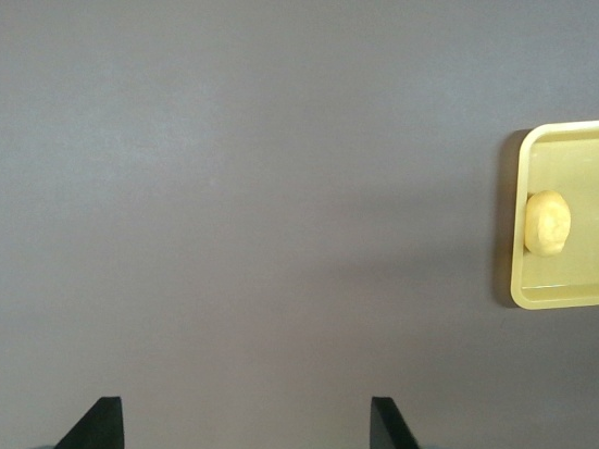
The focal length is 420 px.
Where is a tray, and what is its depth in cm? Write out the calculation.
Location: (566, 158)
Edge pixels: (564, 123), (564, 307)
Size in the image = 307 - 123 = 184 px
Actual size ~ 26.3 cm
Distance from the camera = focal length * actual size / size in the image = 420 * 26.3 / 184 = 60.0 cm
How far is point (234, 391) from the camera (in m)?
0.674
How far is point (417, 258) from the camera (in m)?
0.623
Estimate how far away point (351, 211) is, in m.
0.609
